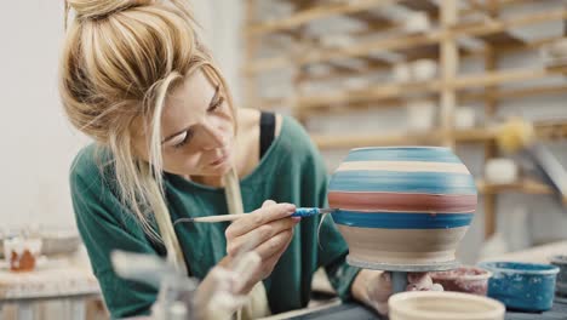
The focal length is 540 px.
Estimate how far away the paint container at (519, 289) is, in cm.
88.1
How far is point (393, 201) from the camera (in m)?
0.744
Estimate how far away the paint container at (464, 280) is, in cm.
85.3
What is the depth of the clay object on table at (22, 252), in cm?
181.6
